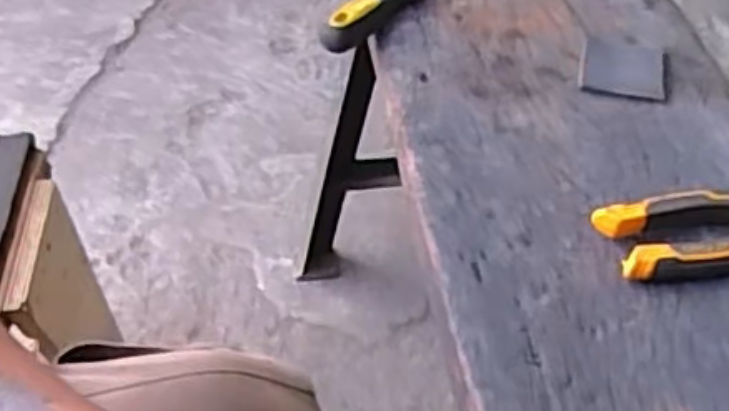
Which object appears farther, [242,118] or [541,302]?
[242,118]

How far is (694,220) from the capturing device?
1.999 feet

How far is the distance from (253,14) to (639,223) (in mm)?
1017

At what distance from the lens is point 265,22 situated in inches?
58.37

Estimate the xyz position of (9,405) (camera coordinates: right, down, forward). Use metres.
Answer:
(-0.093, 0.052, 0.239)

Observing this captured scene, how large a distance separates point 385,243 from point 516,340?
612 millimetres

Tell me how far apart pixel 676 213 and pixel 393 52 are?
0.25m

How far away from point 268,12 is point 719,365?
1084 millimetres

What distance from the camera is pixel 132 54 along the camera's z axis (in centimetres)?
143.3

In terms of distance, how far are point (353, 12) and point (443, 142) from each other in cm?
14.7

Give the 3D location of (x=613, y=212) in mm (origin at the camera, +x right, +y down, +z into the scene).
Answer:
(150, 4, 597)

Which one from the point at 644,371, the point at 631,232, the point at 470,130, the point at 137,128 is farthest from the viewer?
the point at 137,128

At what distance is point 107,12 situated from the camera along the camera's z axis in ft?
4.91

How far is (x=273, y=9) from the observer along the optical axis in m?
1.50

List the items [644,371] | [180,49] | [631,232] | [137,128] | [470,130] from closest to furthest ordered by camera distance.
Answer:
[644,371], [631,232], [470,130], [137,128], [180,49]

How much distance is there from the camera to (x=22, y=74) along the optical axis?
1386 millimetres

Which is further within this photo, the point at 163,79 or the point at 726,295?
the point at 163,79

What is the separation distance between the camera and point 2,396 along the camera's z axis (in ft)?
0.79

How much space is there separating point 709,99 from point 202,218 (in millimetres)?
655

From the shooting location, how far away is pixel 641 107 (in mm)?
700

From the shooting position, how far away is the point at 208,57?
4.687ft

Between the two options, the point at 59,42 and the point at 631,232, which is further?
the point at 59,42

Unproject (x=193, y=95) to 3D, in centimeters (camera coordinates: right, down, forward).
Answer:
(-25.0, -16.1, 136.7)
